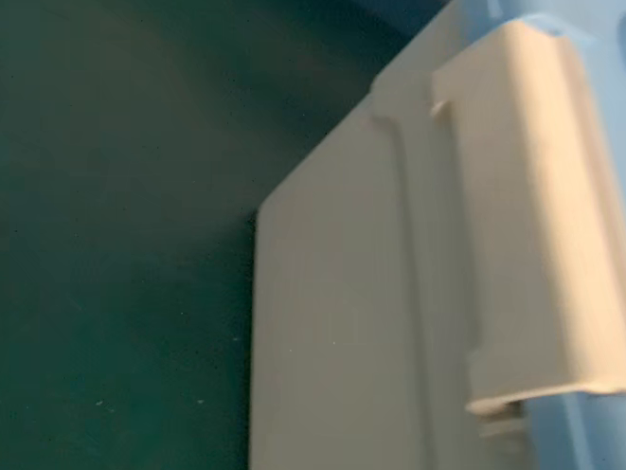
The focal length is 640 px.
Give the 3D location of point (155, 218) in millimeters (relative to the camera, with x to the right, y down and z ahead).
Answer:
(-78, -6, 310)

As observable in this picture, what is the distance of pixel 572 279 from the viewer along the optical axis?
0.541 feet

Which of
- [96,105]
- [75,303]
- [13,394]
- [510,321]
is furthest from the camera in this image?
[96,105]

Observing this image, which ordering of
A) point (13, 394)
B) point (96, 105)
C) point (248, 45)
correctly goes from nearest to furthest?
point (13, 394)
point (96, 105)
point (248, 45)

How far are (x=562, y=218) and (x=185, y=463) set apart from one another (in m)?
0.179

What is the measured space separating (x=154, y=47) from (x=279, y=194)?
0.108 meters

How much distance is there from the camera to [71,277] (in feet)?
0.891

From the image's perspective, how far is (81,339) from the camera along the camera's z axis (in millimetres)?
265

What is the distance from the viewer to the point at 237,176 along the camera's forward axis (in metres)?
0.350

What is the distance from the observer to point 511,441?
6.96 inches

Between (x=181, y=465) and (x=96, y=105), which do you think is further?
(x=96, y=105)

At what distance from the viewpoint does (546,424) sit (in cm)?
15.9

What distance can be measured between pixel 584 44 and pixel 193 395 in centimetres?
19.0

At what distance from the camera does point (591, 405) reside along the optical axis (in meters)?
0.157

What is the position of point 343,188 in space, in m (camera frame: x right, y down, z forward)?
(0.008, -0.017, 0.272)

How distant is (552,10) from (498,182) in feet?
0.171

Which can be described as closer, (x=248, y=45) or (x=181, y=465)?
(x=181, y=465)

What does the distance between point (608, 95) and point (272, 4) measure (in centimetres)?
25.9

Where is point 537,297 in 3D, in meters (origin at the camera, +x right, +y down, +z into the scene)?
(0.044, 0.012, 0.167)

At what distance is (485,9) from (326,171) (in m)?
0.100

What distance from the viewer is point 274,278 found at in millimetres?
306

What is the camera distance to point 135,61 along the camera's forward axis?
1.101ft
